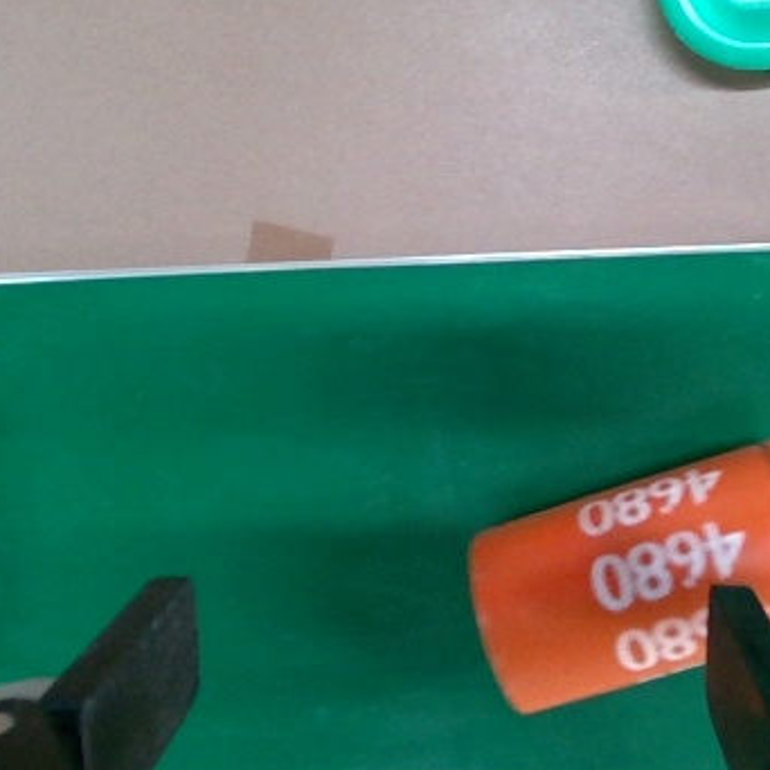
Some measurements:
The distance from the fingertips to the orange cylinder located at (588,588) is 5.0 cm.
